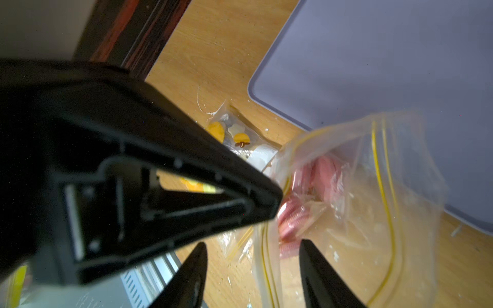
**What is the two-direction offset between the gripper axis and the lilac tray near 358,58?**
You'd go 16.8 centimetres right and 9.1 centimetres up.

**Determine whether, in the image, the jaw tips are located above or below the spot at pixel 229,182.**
The jaw tips appear below the spot at pixel 229,182 in the image.

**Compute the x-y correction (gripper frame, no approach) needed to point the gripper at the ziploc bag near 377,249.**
It's 15.3 centimetres right and 10.2 centimetres down in the gripper's frame.

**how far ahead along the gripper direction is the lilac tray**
24.2 centimetres along the approach axis.

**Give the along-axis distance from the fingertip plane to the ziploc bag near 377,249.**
7.5 centimetres in the pointing direction.

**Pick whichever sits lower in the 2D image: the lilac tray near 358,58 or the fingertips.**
In the 2D image, the fingertips appear lower than the lilac tray near 358,58.

